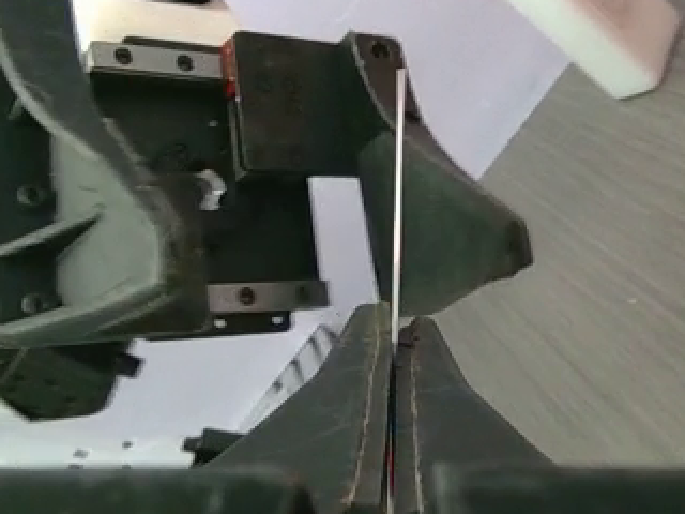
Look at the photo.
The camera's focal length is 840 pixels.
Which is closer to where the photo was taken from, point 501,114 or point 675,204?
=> Point 675,204
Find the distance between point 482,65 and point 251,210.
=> Approx. 21.2 in
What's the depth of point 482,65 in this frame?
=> Approx. 30.3 in
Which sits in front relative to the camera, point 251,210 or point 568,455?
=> Point 251,210
